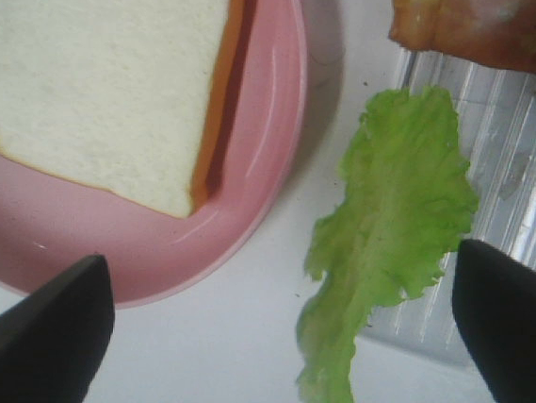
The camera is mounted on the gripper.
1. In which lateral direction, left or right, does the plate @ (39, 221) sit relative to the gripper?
left
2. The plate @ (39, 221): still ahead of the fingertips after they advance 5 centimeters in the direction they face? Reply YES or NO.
YES
